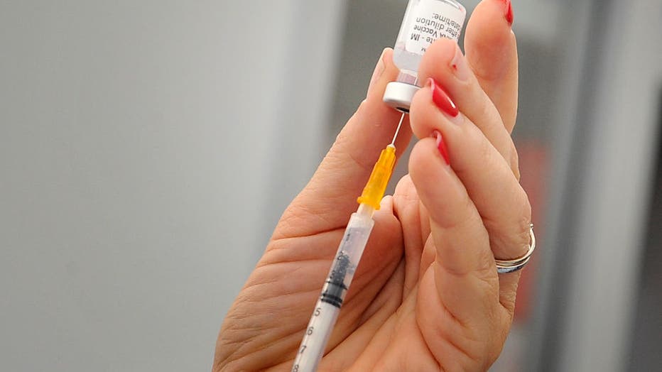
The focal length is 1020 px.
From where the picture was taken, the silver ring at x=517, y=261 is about 34.2 cm away.
